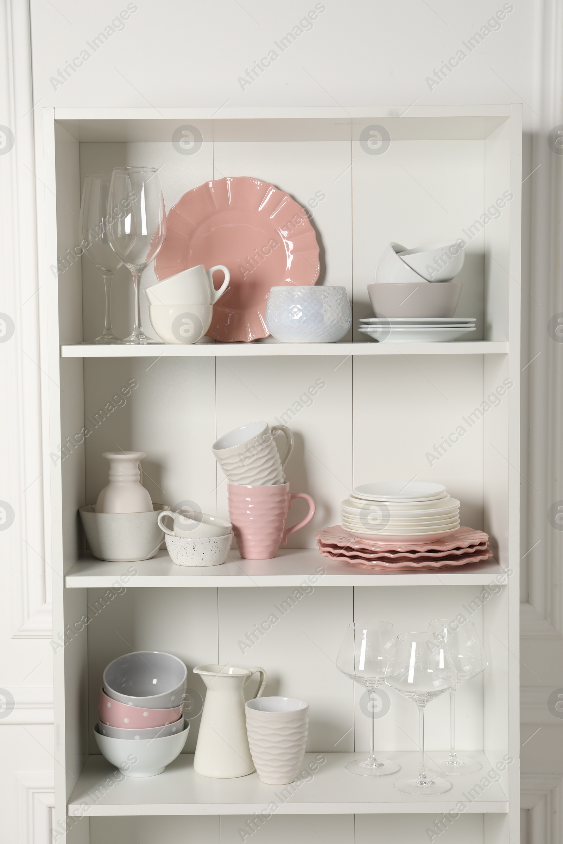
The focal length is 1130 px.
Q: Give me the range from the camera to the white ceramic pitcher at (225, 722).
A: approximately 1.68 meters
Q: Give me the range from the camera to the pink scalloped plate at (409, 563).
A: approximately 1.61 meters
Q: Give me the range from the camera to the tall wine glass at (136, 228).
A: approximately 1.60 meters
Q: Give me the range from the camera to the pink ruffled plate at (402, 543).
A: approximately 1.61 meters
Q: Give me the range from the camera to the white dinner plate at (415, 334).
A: approximately 1.60 meters
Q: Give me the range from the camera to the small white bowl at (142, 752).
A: approximately 1.65 meters
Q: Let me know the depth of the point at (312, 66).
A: approximately 1.77 meters
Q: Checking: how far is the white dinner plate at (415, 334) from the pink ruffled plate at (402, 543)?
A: approximately 0.30 meters
